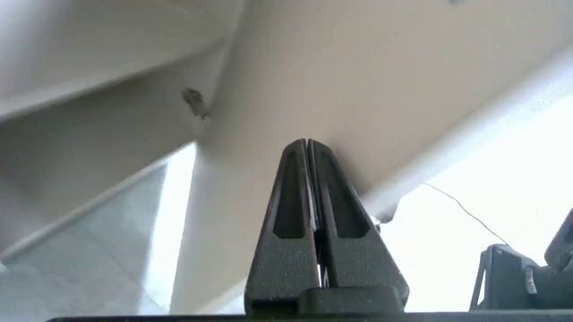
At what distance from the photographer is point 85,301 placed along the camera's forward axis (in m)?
0.533

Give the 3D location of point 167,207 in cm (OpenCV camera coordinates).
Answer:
(-28.7, 10.7, 70.4)

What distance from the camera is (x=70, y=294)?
528mm

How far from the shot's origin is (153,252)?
2.092ft

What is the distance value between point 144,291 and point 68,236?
0.187m

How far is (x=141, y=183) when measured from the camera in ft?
2.302

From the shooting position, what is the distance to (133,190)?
0.682 m

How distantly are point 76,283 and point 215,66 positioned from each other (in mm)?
486

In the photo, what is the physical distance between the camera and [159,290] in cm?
60.4

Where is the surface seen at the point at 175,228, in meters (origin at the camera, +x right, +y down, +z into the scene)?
(-0.264, 0.156, 0.689)

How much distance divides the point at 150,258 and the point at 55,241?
0.180 meters

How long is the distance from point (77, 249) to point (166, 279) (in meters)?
0.183

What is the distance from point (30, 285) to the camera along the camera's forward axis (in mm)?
509

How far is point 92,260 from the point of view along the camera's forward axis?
572mm

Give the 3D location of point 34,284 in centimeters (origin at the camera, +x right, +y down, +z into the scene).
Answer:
(-45.1, 21.9, 51.2)

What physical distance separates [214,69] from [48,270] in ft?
1.595

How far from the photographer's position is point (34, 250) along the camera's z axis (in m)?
0.537
